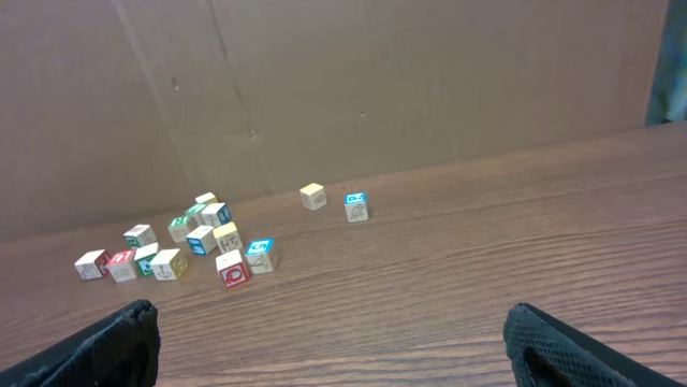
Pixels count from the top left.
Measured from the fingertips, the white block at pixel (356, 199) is 38.9 centimetres away.
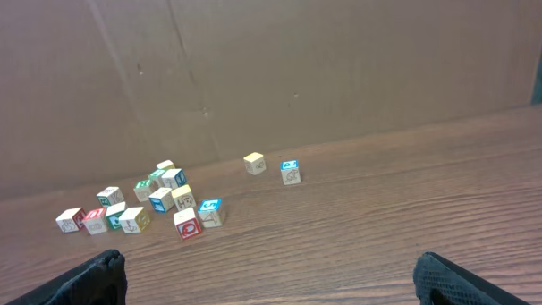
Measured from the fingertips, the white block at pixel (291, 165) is 38.8 centimetres away.
